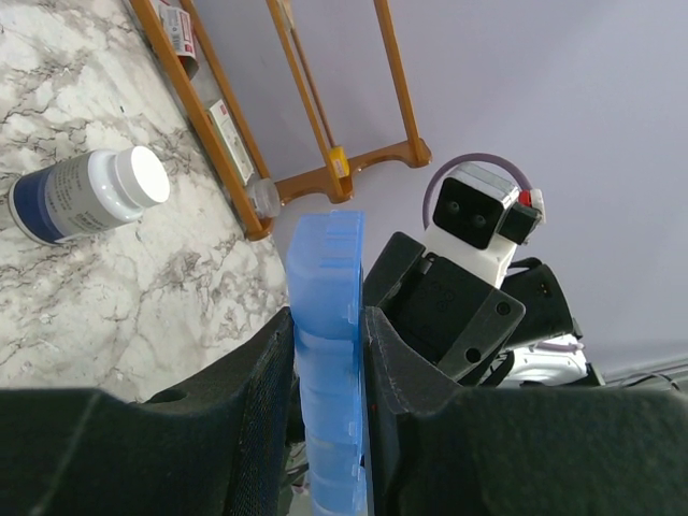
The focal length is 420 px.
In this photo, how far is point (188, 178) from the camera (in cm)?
51.6

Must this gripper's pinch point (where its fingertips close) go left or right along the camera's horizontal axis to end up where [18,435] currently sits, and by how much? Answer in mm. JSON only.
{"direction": "left", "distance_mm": 17}

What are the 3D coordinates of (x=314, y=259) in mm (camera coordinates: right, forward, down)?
(-10, 125, -1)

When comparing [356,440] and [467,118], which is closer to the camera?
[356,440]

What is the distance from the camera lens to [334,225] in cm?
13.6

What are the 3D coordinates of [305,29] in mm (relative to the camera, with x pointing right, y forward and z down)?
(-73, 727, -406)

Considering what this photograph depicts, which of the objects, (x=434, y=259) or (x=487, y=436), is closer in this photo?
(x=487, y=436)

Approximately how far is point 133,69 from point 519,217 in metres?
0.44

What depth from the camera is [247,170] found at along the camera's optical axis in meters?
0.62

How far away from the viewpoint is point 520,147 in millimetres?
741

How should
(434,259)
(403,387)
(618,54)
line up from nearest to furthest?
(403,387)
(434,259)
(618,54)

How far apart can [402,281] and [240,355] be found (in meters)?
0.16

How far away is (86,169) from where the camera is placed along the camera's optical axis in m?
0.26

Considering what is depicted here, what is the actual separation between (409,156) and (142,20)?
0.41 metres

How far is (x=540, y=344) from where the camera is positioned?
460mm

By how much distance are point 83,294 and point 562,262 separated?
30.24 inches

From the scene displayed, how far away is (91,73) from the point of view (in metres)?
0.38

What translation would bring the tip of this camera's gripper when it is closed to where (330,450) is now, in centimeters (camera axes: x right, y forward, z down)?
(0.0, 1.4, 5.4)

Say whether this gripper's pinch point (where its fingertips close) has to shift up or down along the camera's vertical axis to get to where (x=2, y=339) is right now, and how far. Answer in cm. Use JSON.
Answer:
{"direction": "down", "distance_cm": 2.5}

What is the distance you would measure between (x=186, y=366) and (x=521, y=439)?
1.377 feet

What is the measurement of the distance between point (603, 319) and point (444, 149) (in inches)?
17.78

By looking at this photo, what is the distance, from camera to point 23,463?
0.03 metres

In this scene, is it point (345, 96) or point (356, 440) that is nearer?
point (356, 440)

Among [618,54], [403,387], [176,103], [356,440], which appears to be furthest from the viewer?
[618,54]

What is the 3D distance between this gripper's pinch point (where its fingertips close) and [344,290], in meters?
0.03

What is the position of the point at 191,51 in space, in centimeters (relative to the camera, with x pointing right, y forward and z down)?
(-19.5, 52.2, -26.6)

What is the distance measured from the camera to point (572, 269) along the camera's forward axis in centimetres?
78.9
